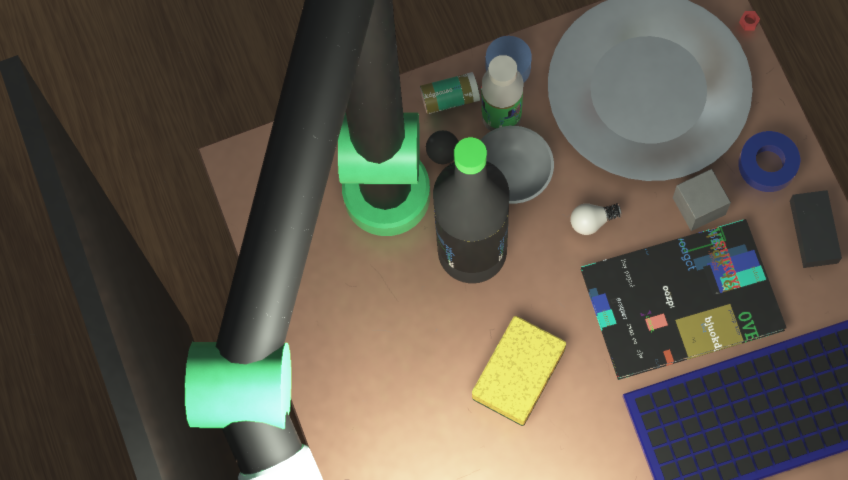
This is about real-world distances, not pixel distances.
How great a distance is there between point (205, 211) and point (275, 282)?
46.77 inches

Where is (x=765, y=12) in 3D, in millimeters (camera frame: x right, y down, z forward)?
(528, -352, 2648)

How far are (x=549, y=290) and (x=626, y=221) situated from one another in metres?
0.12

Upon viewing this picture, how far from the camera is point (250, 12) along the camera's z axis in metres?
2.68

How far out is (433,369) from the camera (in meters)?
1.83

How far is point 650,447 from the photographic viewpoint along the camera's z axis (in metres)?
1.79

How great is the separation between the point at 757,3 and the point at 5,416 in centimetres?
129.7

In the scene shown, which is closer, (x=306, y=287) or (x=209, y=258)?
(x=306, y=287)

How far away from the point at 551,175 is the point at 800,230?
275 millimetres

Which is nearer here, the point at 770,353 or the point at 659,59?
the point at 770,353

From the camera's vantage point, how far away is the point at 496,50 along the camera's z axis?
1.91 m

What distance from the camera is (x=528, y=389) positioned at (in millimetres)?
1793

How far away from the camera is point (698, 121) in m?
1.91

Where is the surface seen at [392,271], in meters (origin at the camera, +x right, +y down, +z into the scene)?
(-0.034, 0.034, 1.870)

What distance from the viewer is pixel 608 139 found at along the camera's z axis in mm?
1900

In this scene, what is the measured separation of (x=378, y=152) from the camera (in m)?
1.70

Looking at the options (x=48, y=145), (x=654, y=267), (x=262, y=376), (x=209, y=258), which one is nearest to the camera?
(x=262, y=376)

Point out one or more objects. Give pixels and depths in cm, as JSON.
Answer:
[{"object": "ball", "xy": [441, 146], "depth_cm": 187.3}, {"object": "bulb", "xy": [593, 217], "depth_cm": 184.7}]
